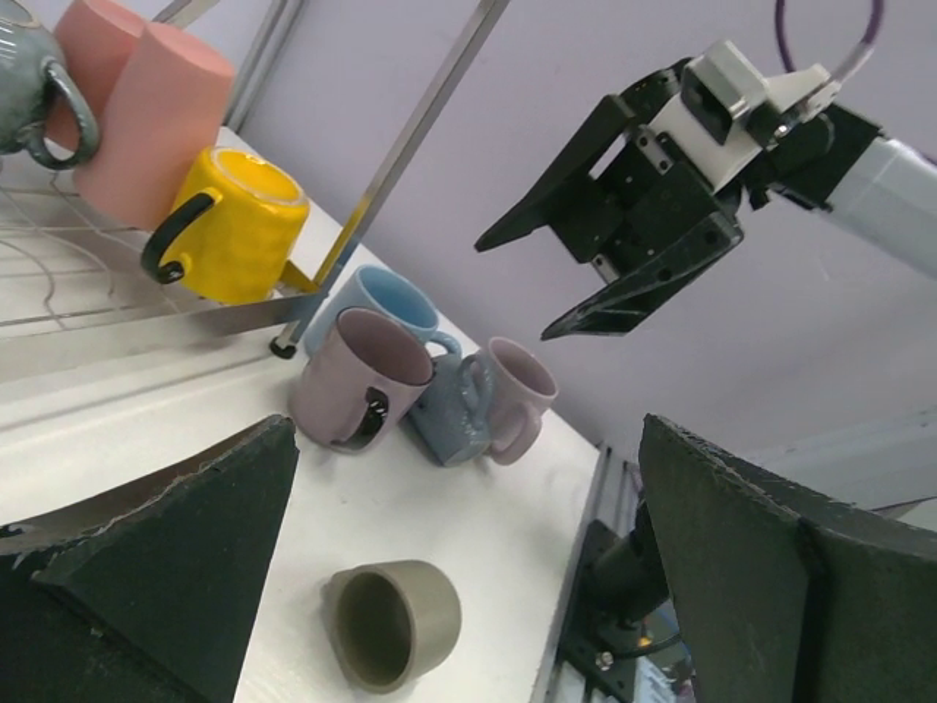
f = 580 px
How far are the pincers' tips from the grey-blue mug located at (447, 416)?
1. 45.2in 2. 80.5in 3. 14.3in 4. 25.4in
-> 3
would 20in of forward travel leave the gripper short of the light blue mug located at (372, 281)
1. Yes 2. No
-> 2
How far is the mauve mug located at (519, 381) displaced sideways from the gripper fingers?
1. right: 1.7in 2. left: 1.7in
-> 1
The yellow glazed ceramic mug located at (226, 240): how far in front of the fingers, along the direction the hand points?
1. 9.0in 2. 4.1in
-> 1
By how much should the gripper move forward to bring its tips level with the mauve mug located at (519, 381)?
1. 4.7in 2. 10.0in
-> 2
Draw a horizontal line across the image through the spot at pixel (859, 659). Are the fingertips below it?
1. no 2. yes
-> 1
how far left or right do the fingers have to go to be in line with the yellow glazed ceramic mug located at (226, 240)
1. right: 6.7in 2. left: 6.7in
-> 2
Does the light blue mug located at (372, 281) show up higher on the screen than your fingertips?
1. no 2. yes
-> 2
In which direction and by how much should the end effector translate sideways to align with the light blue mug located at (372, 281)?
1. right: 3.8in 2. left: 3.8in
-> 2
